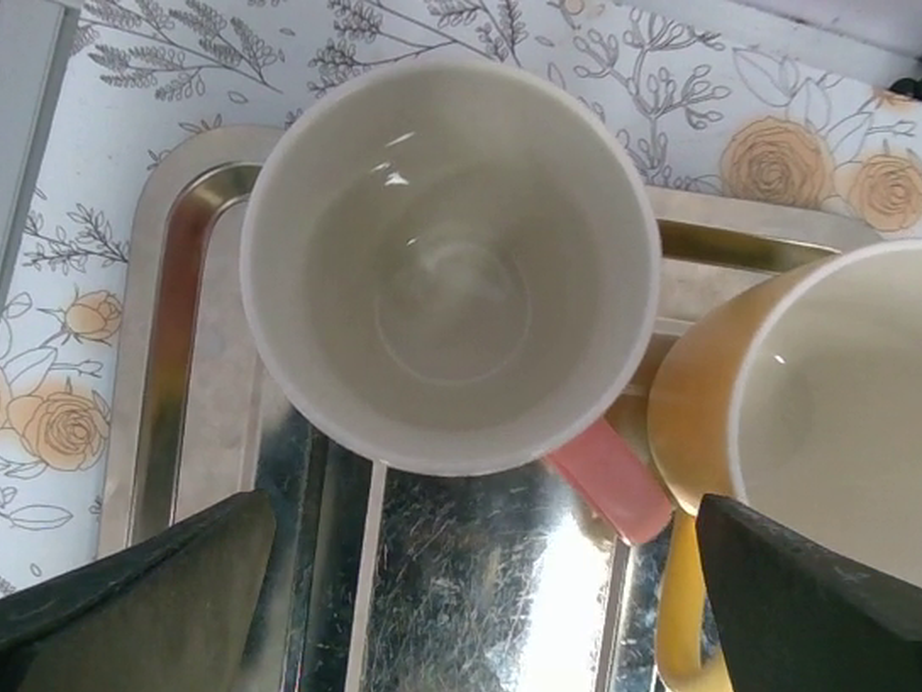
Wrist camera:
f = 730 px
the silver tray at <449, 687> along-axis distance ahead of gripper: 0.8 centimeters
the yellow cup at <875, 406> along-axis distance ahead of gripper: 5.6 centimeters
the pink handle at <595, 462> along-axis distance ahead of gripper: 1.5 centimeters
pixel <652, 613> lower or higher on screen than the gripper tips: lower
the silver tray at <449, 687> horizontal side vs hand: left
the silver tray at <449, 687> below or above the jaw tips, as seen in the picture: below
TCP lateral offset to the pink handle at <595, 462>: right 2.5 centimeters
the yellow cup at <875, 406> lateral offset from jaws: right 11.3 centimeters
